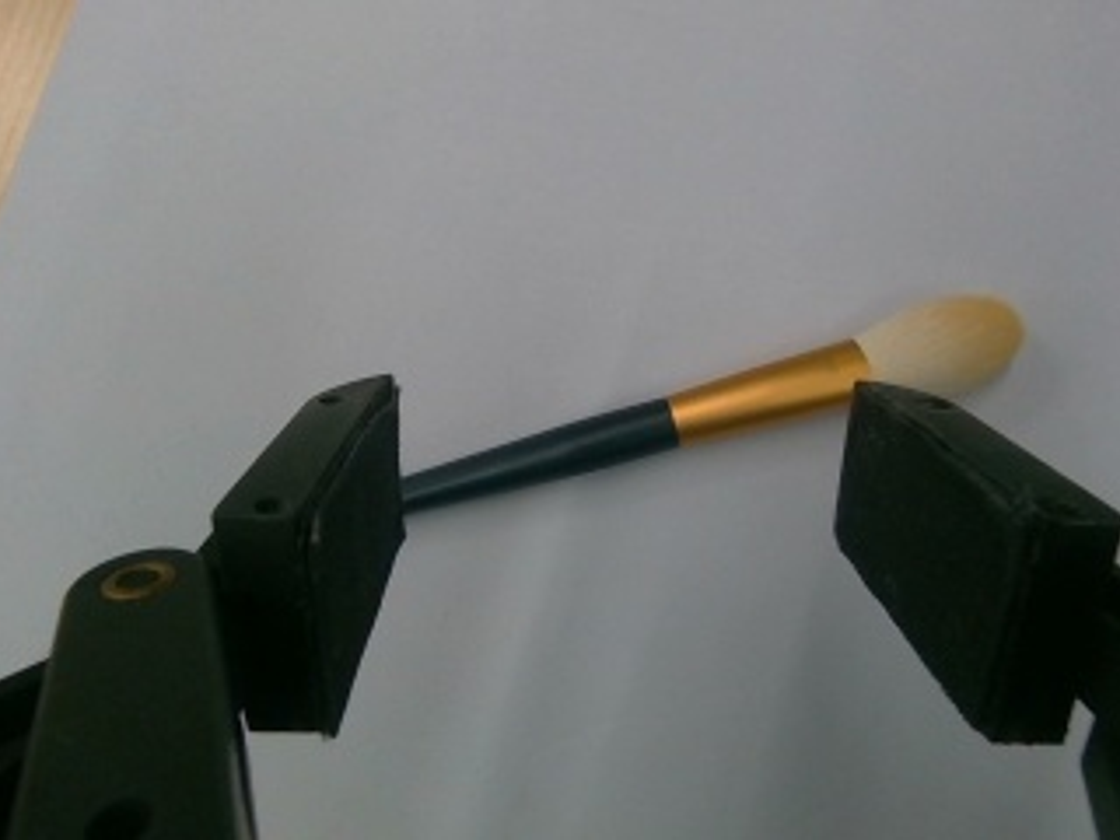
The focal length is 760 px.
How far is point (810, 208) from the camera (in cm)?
19.3
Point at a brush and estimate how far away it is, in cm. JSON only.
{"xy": [939, 348], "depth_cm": 16.9}
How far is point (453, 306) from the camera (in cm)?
20.2
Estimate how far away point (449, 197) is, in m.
0.206
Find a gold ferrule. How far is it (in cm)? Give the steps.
Location: (775, 393)
Edges: (673, 422), (868, 364)
Span in pixels = √((868 − 673)² + (422 − 364)²) = 203 px
Physical span ≈ 4.6 cm
Distance from the camera = focal length × physical span ÷ span in pixels = 760 × 4.6 ÷ 203 = 17.2 cm
